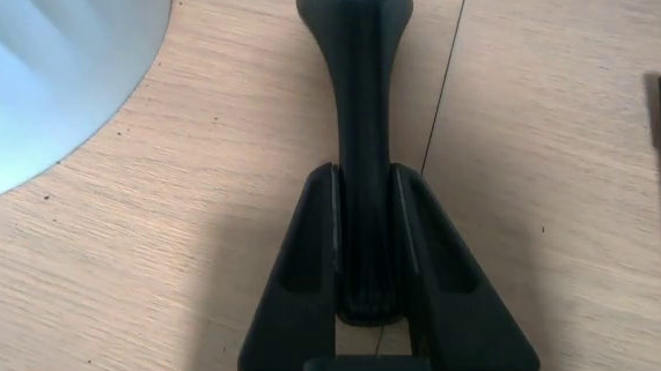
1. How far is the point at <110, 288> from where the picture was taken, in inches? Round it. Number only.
6
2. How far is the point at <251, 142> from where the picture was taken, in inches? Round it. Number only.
6
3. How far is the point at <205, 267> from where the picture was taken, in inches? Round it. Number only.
6
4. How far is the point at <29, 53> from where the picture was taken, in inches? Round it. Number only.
4
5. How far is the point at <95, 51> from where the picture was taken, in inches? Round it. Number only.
5
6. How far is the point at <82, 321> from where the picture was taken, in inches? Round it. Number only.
5
